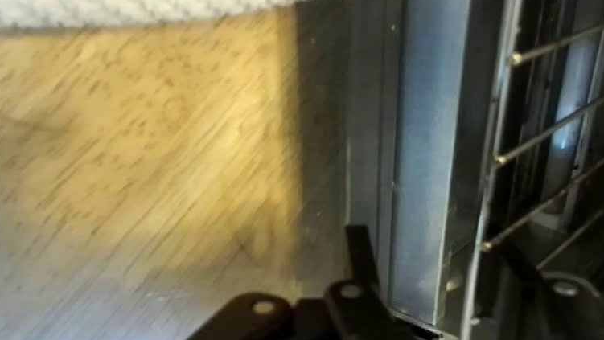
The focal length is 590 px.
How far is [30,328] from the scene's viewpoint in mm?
156

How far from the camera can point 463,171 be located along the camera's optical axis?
21.5 cm

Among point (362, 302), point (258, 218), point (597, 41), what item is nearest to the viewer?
point (362, 302)

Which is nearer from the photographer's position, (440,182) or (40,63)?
(40,63)

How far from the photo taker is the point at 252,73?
7.28 inches

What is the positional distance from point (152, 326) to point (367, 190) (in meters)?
0.087

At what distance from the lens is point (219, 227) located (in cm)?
19.5

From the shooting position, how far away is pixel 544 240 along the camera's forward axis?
28.9 centimetres

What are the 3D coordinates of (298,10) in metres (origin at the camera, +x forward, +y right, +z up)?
(0.192, -0.001, 0.052)

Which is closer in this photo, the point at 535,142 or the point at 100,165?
the point at 100,165

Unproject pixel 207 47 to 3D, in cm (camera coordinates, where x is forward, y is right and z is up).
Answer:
(17.0, -2.7, 3.5)

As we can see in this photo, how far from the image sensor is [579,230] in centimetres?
29.1

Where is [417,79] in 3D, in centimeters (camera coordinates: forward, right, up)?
(19.8, 3.9, 3.1)

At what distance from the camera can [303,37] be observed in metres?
0.197

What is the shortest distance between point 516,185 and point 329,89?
127mm

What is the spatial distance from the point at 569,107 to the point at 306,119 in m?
0.145

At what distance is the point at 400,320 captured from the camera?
0.807 feet

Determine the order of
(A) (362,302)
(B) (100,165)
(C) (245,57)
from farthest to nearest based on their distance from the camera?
(C) (245,57) > (B) (100,165) > (A) (362,302)

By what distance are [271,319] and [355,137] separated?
101 millimetres

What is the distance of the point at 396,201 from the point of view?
0.222 metres

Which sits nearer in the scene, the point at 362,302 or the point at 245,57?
the point at 362,302

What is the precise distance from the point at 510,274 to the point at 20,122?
4.70 inches

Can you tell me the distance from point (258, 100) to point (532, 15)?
13.5 centimetres
